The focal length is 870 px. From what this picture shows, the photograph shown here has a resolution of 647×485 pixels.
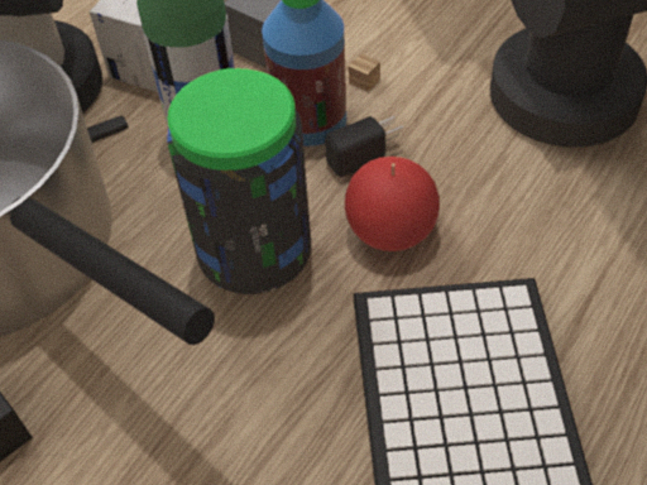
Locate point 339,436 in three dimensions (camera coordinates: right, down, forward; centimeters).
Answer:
(1.0, 12.5, 56.7)

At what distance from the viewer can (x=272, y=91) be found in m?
0.553

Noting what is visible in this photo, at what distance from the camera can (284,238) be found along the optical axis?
1.953 ft

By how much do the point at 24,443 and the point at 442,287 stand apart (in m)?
0.300

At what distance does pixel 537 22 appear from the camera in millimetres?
644

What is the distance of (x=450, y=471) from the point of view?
0.535 meters

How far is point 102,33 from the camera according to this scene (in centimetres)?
74.4

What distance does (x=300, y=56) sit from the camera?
25.60 inches

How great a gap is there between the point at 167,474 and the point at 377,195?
9.16 inches

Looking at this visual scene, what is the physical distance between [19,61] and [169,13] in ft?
0.433

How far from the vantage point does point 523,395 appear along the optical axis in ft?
1.840

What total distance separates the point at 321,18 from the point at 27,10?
9.03 inches

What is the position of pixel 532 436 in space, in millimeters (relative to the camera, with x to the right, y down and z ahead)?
(130, 120, 546)

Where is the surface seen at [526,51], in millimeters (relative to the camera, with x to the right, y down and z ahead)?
(172, -162, 736)

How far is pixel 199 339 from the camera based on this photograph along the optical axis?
466mm

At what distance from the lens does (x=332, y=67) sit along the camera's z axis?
26.39 inches
